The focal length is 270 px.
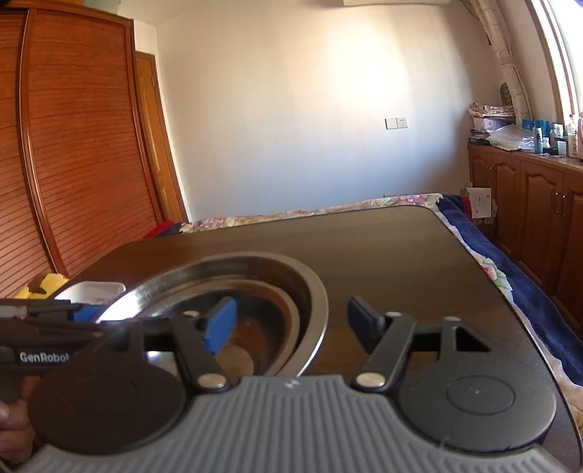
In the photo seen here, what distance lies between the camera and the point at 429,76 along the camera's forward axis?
1.606m

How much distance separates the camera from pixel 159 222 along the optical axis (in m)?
1.364

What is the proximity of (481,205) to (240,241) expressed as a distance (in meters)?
1.817

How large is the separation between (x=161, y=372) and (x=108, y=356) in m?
0.019

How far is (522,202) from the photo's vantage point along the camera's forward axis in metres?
1.090

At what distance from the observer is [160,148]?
2085 millimetres

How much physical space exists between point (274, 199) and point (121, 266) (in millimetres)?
1869

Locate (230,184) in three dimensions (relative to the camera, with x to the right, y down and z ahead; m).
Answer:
(-0.549, -0.478, 2.270)

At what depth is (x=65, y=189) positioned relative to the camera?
77.3cm

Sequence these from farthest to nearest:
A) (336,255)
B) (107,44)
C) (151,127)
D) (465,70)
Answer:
1. (151,127)
2. (465,70)
3. (107,44)
4. (336,255)

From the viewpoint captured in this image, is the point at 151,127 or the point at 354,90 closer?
the point at 354,90

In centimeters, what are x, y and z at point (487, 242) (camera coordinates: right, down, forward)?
(72.2, 1.1, 81.6)

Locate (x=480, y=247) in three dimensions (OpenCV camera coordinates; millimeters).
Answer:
(650, 28, 774)

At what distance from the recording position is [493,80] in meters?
1.443

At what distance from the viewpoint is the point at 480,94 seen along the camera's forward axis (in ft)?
5.041

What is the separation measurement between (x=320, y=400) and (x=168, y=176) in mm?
2498

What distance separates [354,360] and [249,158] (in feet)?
7.098

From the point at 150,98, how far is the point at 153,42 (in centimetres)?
66.6

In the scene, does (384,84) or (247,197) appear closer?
(384,84)

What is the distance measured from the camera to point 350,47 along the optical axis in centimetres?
165.4

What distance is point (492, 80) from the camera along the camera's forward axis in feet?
4.747

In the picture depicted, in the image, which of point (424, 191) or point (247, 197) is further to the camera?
point (247, 197)

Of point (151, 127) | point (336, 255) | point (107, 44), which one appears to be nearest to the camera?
point (336, 255)
